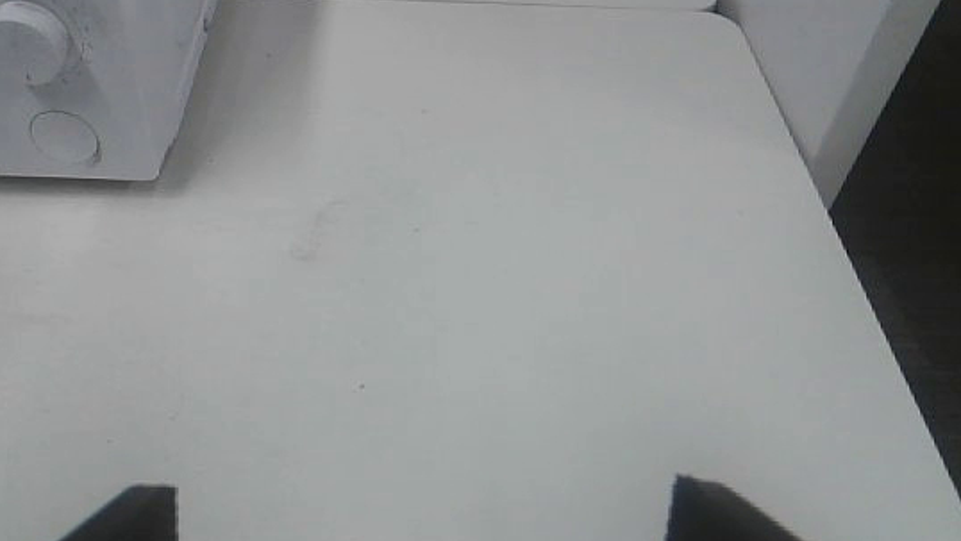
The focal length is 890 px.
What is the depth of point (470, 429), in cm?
43.2
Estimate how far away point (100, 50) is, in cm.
45.1
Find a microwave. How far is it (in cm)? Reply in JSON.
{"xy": [22, 47], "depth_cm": 43.1}
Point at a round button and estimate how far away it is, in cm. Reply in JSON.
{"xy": [66, 136], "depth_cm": 48.9}
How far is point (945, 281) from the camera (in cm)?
151.1
